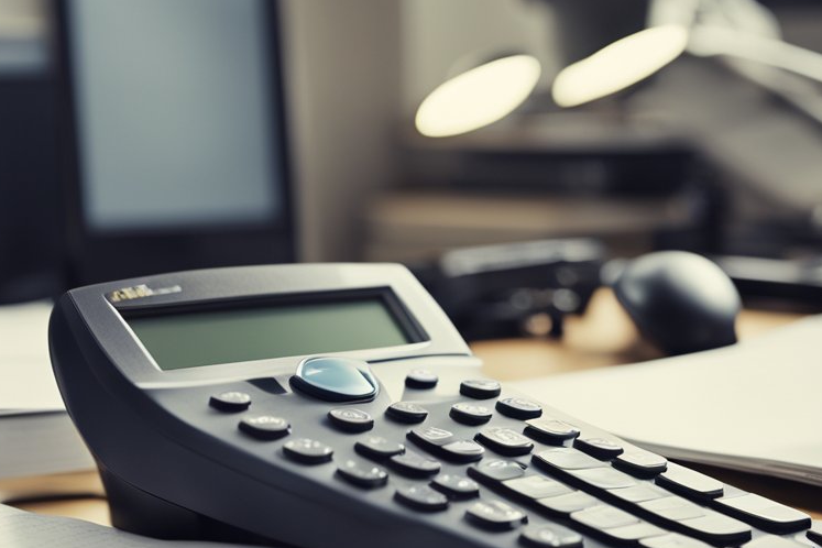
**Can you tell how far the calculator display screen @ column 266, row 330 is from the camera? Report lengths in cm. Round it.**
53

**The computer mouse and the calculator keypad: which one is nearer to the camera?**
calculator keypad

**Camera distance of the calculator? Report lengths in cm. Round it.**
47

